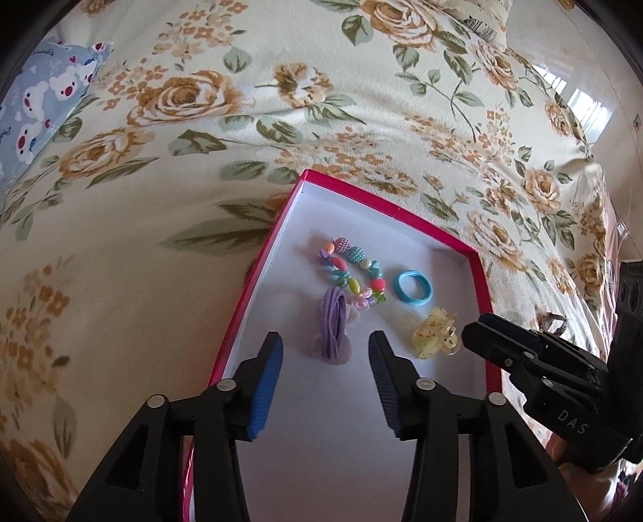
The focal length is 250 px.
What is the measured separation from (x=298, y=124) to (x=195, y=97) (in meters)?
0.172

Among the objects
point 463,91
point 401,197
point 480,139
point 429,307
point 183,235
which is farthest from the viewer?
point 480,139

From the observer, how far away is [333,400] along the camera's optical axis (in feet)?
0.473

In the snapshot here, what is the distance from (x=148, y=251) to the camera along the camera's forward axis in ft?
0.515

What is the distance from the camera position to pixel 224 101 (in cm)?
28.4

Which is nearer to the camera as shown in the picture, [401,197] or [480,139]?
[401,197]

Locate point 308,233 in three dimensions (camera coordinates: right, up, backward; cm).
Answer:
(-1.5, 3.5, -20.8)

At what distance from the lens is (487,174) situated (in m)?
0.449

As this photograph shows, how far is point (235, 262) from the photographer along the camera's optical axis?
171 millimetres

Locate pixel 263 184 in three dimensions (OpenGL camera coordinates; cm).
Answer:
(-6.6, 9.4, -24.1)

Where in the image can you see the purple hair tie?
(334,321)

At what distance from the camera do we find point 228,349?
119mm

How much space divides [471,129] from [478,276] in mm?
383

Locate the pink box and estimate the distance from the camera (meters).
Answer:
(480, 281), 0.232 meters

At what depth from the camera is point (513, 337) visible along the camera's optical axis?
0.138 meters

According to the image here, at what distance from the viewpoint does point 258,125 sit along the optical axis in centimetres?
29.1

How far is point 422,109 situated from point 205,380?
0.521 metres

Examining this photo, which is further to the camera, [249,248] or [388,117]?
[388,117]

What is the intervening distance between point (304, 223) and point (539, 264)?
0.465 metres
